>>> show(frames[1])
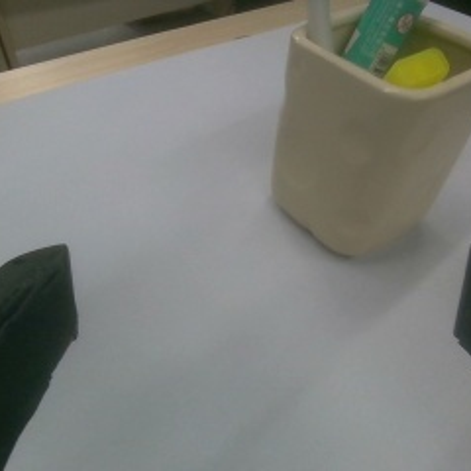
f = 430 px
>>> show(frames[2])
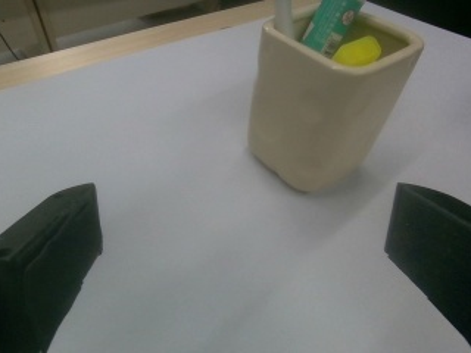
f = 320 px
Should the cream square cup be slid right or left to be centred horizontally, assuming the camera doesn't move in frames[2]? Left.
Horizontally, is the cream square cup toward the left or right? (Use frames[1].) Right.
